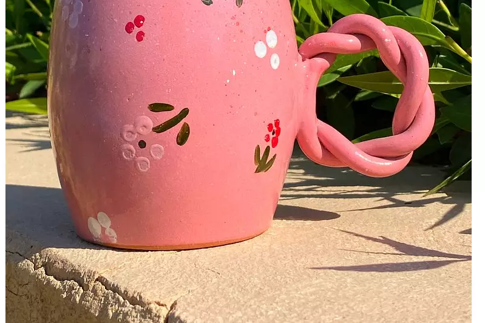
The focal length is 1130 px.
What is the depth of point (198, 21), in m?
0.37
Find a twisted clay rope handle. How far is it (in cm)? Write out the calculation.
Location: (406, 107)
Opposite edges: (365, 14), (370, 174)
Size in the image = sqrt((370 - 365)^2 + (174 - 14)^2) = 160 px
Real size ≈ 5.6 cm
Depth = focal length * real size / size in the image = 1130 * 5.6 / 160 = 39.5 cm
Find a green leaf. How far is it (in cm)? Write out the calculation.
Location: (396, 86)
Opposite edges: (340, 82), (471, 79)
Size in the image = sqrt((471 - 340)^2 + (82 - 79)^2) = 131 px
Real size ≈ 5.0 cm
Depth = focal length * real size / size in the image = 1130 * 5.0 / 131 = 43.1 cm
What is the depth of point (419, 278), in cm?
35.0
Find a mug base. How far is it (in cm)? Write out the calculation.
Location: (170, 246)
Opposite edges: (79, 237), (267, 227)
Size in the image = sqrt((267 - 79)^2 + (237 - 227)^2) = 188 px
Real size ≈ 6.3 cm
Depth = focal length * real size / size in the image = 1130 * 6.3 / 188 = 37.9 cm
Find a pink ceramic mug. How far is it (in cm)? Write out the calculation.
Location: (203, 102)
Opposite edges: (51, 112), (427, 90)
Size in the image = sqrt((427 - 51)^2 + (112 - 90)^2) = 377 px
Real size ≈ 12.4 cm
Depth = focal length * real size / size in the image = 1130 * 12.4 / 377 = 37.2 cm
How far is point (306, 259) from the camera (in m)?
0.37
